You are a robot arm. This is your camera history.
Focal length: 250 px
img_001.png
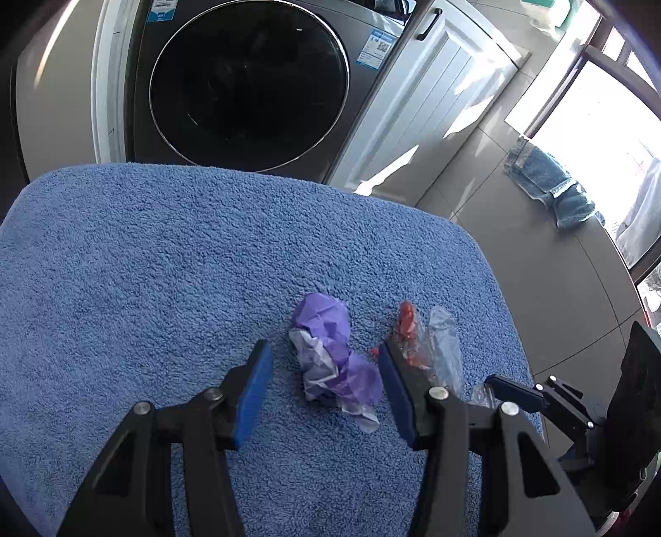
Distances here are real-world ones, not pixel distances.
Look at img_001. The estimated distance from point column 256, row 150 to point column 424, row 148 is 54.7 cm.
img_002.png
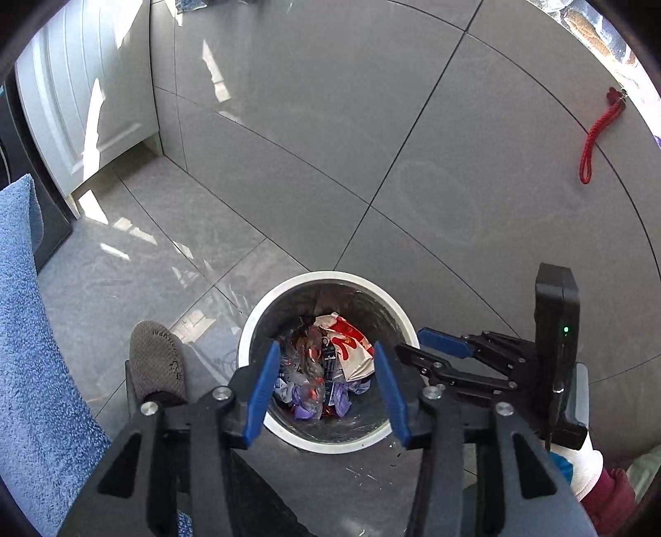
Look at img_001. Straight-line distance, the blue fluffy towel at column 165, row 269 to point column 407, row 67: 72.6 cm.
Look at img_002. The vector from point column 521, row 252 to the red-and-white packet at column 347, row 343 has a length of 31.4 cm.
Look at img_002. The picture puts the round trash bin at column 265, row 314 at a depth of 32.7 cm.
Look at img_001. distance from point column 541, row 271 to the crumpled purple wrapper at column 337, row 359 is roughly 70.6 cm
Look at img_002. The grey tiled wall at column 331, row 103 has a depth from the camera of 29.5 cm.
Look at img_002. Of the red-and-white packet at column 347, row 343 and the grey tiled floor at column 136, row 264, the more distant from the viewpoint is the grey tiled floor.
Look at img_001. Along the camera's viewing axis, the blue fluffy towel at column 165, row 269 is 14.0 cm out.
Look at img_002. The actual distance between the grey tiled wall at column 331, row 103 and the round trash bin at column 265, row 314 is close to 30.7 cm.
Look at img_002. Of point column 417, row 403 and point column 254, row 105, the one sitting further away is point column 254, row 105.
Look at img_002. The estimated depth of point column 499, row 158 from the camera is 21.6 cm.
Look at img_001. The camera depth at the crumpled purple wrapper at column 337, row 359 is 11.9 cm.
